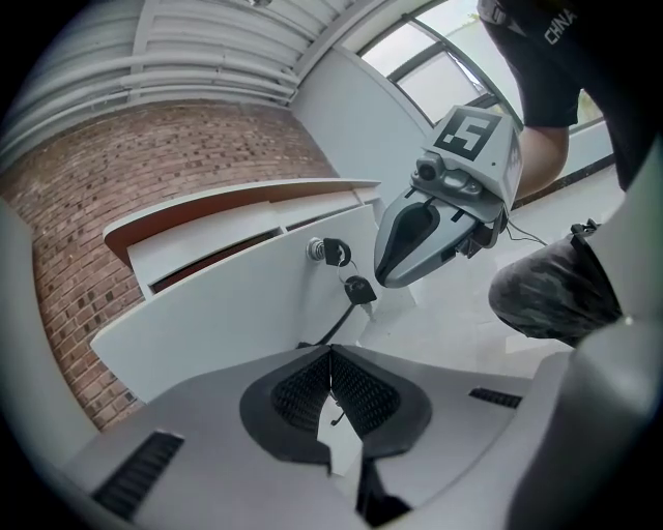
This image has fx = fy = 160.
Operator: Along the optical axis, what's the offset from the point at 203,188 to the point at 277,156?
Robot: about 48.9 centimetres
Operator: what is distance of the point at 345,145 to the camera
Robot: about 162.4 centimetres
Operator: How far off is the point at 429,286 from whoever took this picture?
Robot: about 87.9 centimetres
